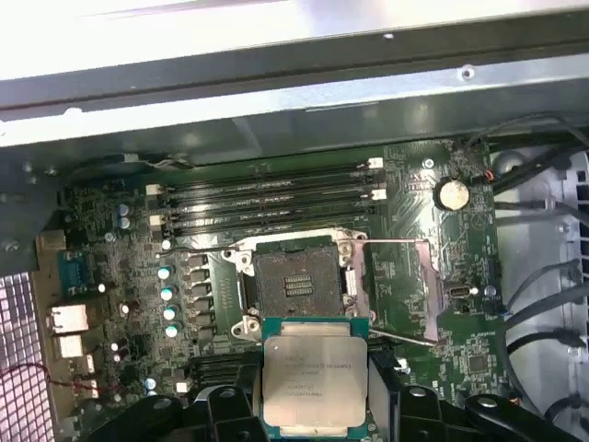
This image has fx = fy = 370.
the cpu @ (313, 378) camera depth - 15.0 cm
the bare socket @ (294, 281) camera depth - 25.7 cm
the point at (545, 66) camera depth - 10.4 cm
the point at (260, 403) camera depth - 14.6 cm
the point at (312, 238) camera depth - 25.6 cm
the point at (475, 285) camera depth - 25.8 cm
